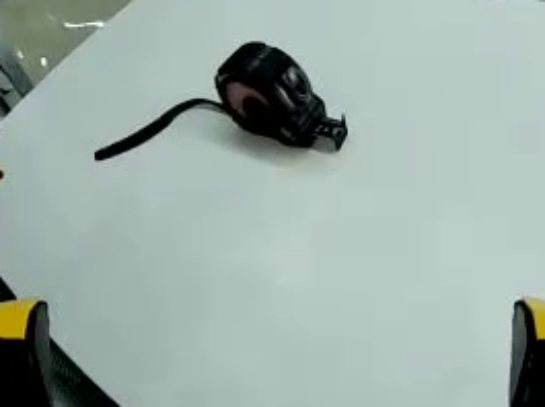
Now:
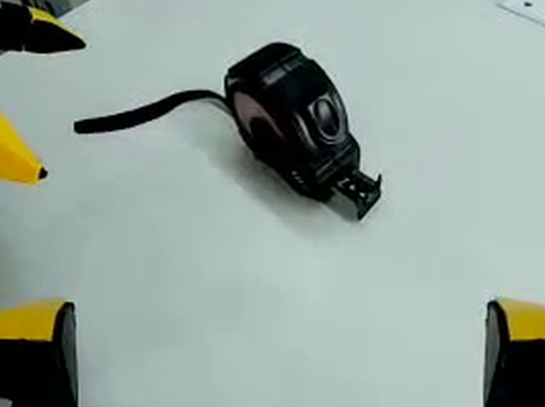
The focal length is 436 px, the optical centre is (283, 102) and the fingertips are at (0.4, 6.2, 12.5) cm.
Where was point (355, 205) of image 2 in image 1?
[333, 141]
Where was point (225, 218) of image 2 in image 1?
[237, 184]
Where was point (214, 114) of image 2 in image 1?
[208, 114]
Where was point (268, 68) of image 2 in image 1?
[246, 61]
